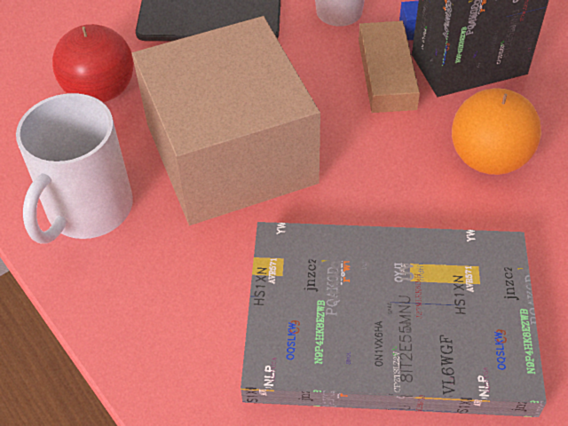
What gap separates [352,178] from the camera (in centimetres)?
75.6

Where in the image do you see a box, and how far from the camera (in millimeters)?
(229,118), 678 millimeters

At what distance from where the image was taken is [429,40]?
79.4 centimetres

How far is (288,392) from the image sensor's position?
24.10 inches

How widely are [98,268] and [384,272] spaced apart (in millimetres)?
234

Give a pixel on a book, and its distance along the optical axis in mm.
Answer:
[392,320], 641 mm

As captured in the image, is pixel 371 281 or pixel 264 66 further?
pixel 264 66

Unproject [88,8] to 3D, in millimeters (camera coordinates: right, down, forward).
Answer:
(-207, -217, 904)

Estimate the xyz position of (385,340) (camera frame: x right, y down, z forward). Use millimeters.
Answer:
(75, 94, 631)

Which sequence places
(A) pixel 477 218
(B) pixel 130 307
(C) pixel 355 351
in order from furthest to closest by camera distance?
(A) pixel 477 218
(B) pixel 130 307
(C) pixel 355 351

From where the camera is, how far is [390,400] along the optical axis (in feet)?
2.01

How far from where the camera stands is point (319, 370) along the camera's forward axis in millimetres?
618

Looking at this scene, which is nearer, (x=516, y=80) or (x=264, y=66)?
(x=264, y=66)

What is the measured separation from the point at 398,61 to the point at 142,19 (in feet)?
0.89

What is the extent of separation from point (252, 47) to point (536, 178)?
0.899 feet

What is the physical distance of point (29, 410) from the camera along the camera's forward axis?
4.852 feet

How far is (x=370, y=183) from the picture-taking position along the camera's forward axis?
0.75 m

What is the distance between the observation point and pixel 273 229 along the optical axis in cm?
69.4

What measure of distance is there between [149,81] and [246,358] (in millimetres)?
244
